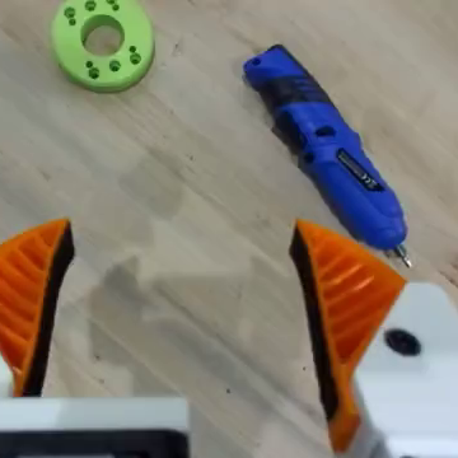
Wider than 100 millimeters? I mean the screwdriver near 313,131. No
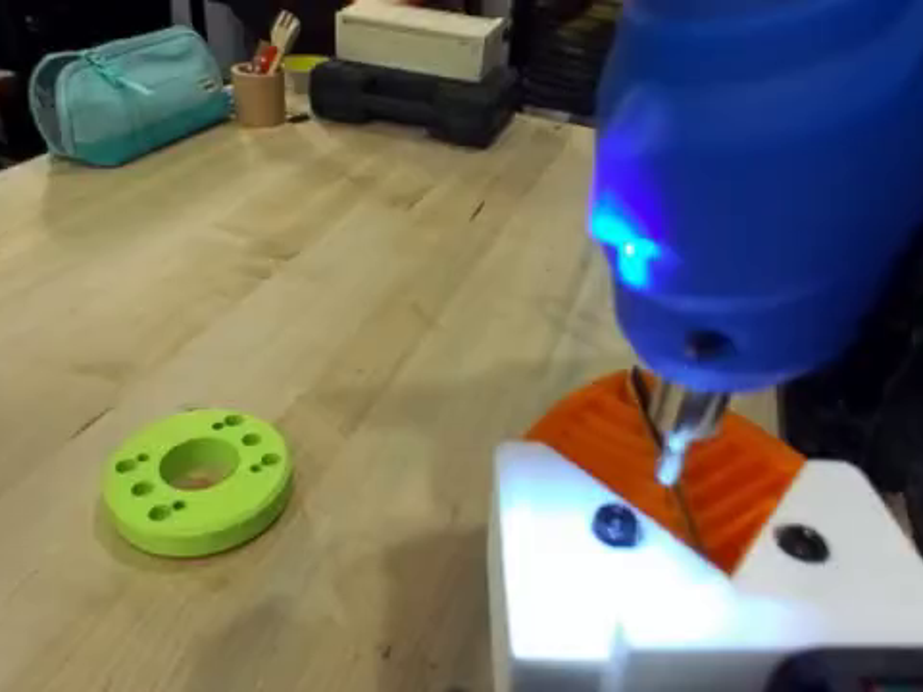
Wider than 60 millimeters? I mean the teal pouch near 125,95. Yes
